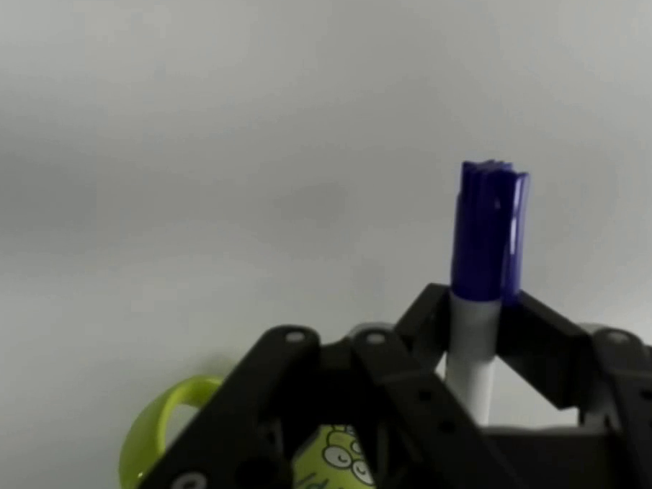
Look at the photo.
What depth does the camera see the marker at (489, 234) at? A rough figure will do. Say it as you would aloud. Answer: Fourteen centimetres
Estimate depth: the point at (150, 99). A rough figure will do. Say it as you would aloud. Answer: Twenty centimetres
For this image, determine the depth of the point at (379, 87). A rough figure will do. Say it as you would aloud. Answer: Twenty centimetres
The point at (500, 476) closer than the point at (248, 385)? Yes or no? Answer: Yes
If I'm looking through this camera, how far away is the point at (191, 300)? A rough figure will do. Say it as you would aloud. Answer: Twenty-three centimetres
